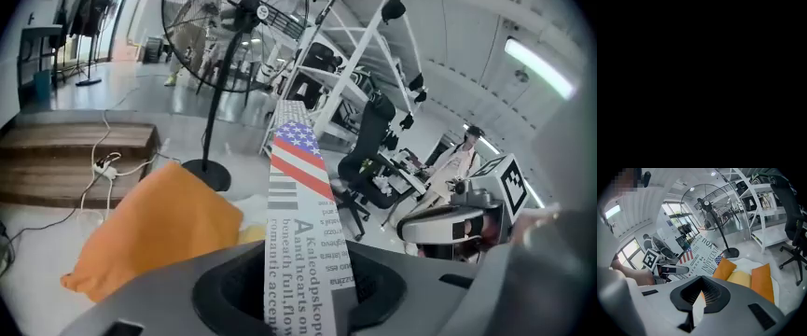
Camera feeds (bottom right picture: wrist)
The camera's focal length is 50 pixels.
- Roughly how far is the book near (698,256) from the spot at (667,225) in the actual scene in centimeters? Answer in a sentence.
- They're about 351 cm apart.
- Let me know the depth of the book near (698,256). (in centimeters) Tell me briefly.
- Roughly 23 cm.
- The spot at (666,243) from the spot at (724,235), distance in centimeters? Tell me briefly.
- approx 243 cm
- For this image, determine the depth of the spot at (667,225). (in centimeters) Answer in a sentence.
- It's 251 cm away.
- distance from camera to the spot at (666,243) in centimeters? Answer in a sentence.
- That's 204 cm.
- Find the difference in distance from the camera, the spot at (724,235) versus the spot at (657,270). (in centimeters) Answer in a sentence.
- I'd say 116 cm.
- What is the direct line distance between the spot at (657,270) and the spot at (667,228) in centimeters? Tell me briefly.
- Looks like 334 cm.
- Quick one: the spot at (667,228) or the spot at (676,208), which is farther out from the camera? Tell me briefly.
- Probably the spot at (676,208).
